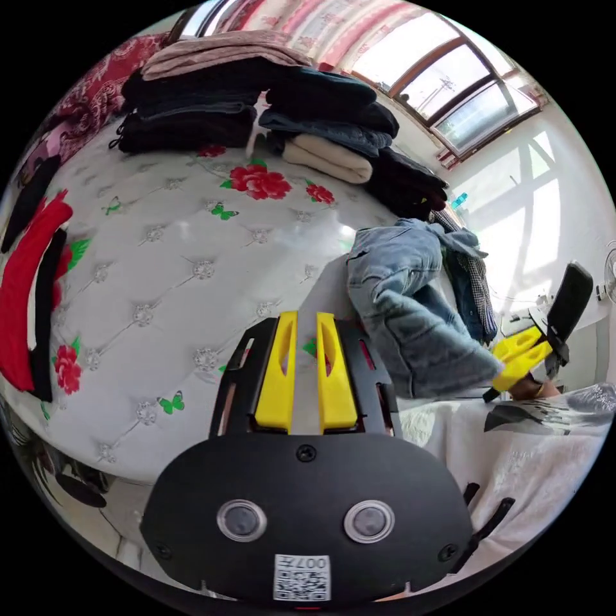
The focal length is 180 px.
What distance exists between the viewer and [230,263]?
0.260m

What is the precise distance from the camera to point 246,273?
0.879 feet

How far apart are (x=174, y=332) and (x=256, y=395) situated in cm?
20.6

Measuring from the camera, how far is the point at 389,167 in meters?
0.407

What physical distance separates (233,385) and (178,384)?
0.614 feet

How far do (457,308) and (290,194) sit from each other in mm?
777

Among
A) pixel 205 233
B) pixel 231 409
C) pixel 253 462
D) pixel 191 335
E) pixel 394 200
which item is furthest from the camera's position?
pixel 394 200

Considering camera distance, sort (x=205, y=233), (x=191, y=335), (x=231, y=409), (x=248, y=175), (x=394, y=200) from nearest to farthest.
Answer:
1. (x=231, y=409)
2. (x=191, y=335)
3. (x=205, y=233)
4. (x=248, y=175)
5. (x=394, y=200)

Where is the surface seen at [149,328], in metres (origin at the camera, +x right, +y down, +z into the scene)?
(-0.213, 0.020, 0.186)

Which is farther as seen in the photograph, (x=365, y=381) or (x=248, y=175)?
(x=248, y=175)

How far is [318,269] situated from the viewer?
0.327 m

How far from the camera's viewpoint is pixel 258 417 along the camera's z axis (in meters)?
0.061

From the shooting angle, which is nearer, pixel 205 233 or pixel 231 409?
pixel 231 409

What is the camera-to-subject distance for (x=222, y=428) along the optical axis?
56 millimetres

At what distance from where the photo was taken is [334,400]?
6.8 centimetres

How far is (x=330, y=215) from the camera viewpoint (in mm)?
392

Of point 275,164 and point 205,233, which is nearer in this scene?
point 205,233

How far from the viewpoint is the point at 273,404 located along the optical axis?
2.58 inches

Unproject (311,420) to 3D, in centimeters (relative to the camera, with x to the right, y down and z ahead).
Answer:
(0.5, 16.1, 24.4)

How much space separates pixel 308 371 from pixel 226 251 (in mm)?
229

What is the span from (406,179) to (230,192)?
52.5 cm

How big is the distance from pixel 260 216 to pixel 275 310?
18.7 cm

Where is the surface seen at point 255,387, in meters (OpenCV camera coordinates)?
(-0.022, 0.031, 0.071)
